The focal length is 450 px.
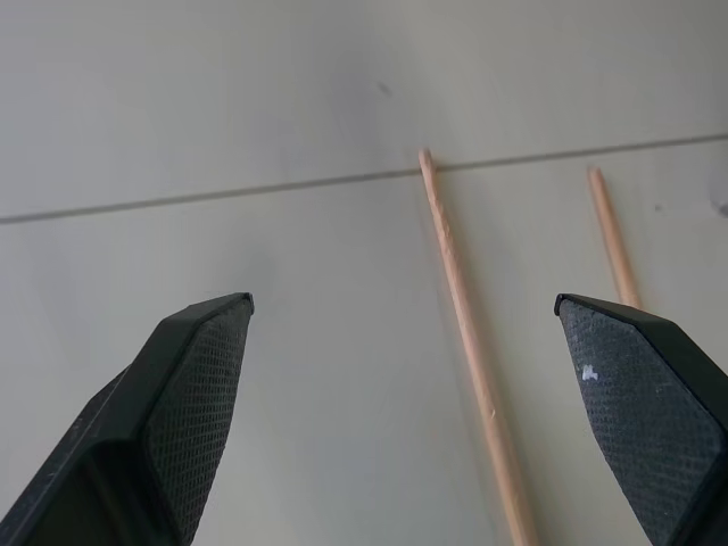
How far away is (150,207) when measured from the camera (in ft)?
0.478

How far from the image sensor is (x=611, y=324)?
8.1 cm

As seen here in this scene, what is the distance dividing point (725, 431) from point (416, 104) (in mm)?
144

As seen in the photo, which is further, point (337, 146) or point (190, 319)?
point (337, 146)

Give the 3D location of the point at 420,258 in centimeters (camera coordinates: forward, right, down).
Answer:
(15.7, 2.0, -0.6)

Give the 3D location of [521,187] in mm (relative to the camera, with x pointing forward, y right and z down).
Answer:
(170, 60, -34)

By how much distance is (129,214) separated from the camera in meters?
0.144

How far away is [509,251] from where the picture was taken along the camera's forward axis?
16.3 cm

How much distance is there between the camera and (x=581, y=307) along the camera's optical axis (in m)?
0.092

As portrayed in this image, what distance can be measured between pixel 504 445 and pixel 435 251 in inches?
2.70

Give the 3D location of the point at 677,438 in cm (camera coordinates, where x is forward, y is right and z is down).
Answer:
(6.4, 4.5, 2.3)

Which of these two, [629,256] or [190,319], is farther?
[629,256]

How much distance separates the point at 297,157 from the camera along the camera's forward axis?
0.157m

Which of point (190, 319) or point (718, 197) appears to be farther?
point (718, 197)

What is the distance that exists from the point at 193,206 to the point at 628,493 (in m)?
0.138

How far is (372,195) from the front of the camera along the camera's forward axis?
0.521 feet

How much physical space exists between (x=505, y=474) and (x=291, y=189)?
0.388ft

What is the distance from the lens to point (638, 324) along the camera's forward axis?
0.075 meters

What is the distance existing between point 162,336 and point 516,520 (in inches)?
5.04

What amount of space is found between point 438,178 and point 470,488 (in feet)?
0.350

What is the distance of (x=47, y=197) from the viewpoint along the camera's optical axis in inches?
5.55
